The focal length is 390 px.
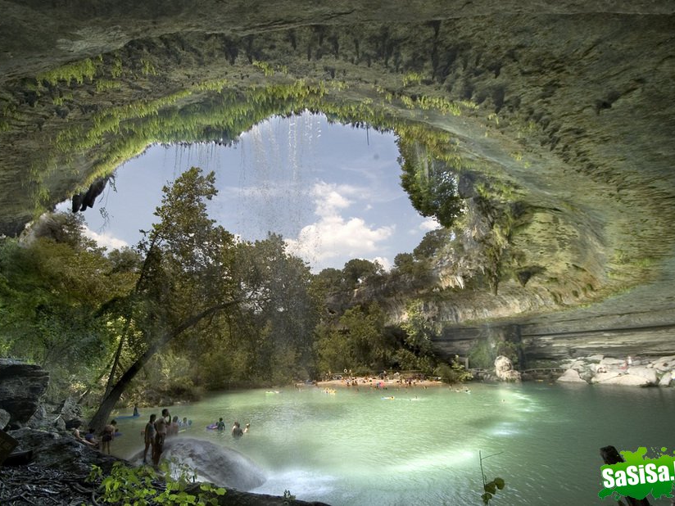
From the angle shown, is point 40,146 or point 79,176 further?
point 79,176

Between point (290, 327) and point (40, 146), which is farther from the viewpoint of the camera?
point (290, 327)

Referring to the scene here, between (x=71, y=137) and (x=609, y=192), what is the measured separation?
8789 mm

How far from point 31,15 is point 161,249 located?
9836 millimetres

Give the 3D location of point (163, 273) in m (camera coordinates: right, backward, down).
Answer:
(-5.18, -11.53, 0.60)

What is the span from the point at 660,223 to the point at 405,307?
19.0 metres

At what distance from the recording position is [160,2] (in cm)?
262

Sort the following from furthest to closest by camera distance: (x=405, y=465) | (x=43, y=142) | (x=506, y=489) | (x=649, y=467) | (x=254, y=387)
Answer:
(x=254, y=387), (x=405, y=465), (x=506, y=489), (x=43, y=142), (x=649, y=467)

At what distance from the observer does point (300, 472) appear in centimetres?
920

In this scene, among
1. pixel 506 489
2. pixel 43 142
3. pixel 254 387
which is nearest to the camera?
pixel 43 142

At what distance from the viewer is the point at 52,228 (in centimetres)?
1461

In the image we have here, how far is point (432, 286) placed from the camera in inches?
874

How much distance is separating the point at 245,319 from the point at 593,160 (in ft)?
32.2

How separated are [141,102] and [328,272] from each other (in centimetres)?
2742

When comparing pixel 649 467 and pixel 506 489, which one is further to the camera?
pixel 506 489

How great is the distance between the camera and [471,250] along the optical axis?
580 inches

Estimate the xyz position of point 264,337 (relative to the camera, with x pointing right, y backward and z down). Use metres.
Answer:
(-2.33, -12.37, 2.69)

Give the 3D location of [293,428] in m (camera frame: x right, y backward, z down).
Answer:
(-1.60, -14.17, 6.37)

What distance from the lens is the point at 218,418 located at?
631 inches

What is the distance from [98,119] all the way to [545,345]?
25.3m

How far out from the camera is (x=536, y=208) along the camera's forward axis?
9.19 meters

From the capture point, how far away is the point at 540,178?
7.25 meters

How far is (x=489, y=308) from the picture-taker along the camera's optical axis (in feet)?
67.1
